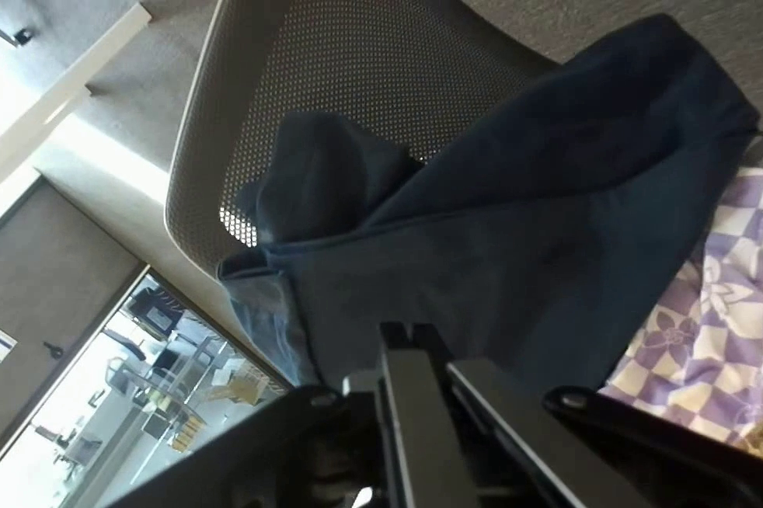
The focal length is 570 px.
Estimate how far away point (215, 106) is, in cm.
33.5
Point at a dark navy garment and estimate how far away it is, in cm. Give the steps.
Position in the image: (517, 243)
Opposite edges: (234, 307), (734, 172)
Size in the image = sqrt((734 - 234)^2 + (307 - 172)^2) = 518 px
Physical size ≈ 23.4 cm
Distance = focal length * physical size / size in the image = 570 * 23.4 / 518 = 25.7 cm
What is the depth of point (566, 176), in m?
0.266
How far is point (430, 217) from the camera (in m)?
0.266
